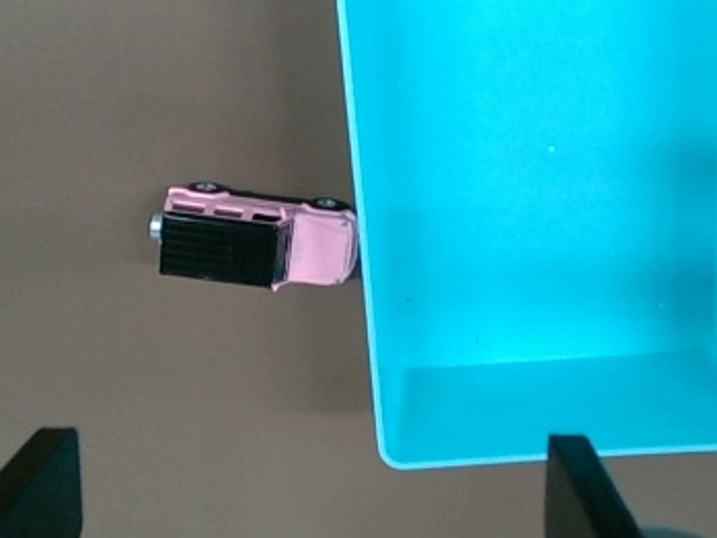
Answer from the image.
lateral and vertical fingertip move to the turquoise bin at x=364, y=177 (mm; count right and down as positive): [9, -17]
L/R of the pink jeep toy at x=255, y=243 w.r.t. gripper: left
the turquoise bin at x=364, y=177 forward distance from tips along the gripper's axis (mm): 280
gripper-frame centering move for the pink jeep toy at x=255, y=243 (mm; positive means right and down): [-58, 30]
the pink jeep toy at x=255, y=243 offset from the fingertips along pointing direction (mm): 328
